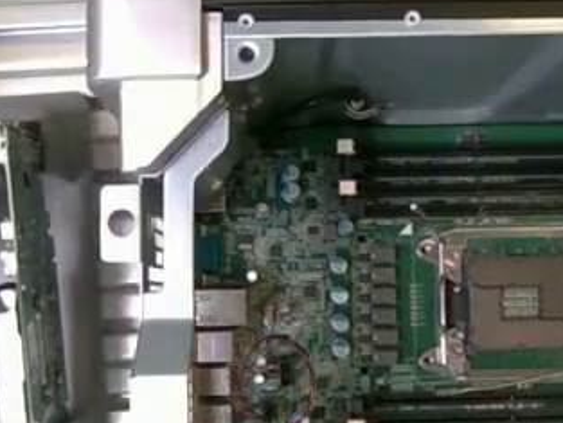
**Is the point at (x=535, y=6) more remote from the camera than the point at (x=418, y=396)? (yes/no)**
No.

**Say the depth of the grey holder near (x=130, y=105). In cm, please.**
21.7

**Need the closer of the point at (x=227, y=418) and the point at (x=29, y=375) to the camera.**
point at (x=29, y=375)

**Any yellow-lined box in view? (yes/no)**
No.

